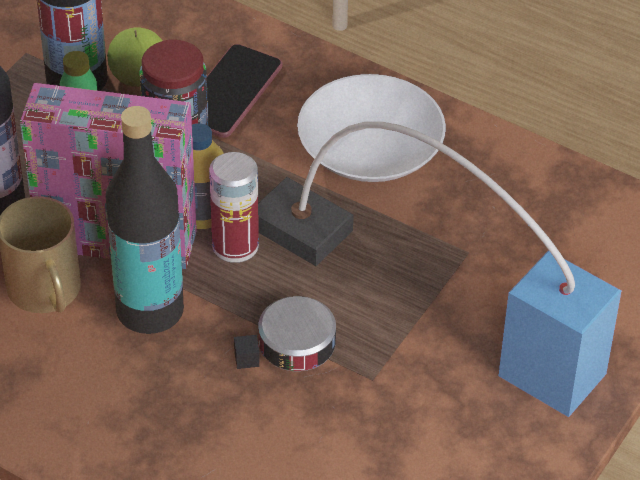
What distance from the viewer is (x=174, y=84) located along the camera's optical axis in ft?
7.857

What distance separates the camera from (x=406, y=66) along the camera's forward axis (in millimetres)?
3922

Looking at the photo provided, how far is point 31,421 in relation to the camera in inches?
88.67

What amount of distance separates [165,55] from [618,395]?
2.110 ft

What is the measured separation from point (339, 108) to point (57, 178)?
1.316 ft

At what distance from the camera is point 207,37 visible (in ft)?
8.725

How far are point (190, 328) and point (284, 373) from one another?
122 mm

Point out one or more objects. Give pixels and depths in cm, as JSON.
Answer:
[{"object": "bottle", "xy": [144, 233], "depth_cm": 221.2}, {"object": "cube", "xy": [246, 351], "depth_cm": 228.8}]

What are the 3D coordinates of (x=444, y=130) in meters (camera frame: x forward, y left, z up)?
(2.495, -0.147, 0.130)

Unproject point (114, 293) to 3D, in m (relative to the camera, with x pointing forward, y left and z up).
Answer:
(2.331, 0.227, -0.059)

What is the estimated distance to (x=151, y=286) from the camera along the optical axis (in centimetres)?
227.6

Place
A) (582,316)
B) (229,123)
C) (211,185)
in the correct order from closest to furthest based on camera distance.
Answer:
(582,316) → (211,185) → (229,123)

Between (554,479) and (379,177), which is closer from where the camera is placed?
(554,479)

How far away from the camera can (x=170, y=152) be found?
2.259m

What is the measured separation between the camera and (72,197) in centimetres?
233.9

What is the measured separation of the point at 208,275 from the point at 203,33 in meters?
0.406

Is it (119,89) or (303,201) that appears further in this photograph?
(119,89)

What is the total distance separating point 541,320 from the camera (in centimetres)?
218.7
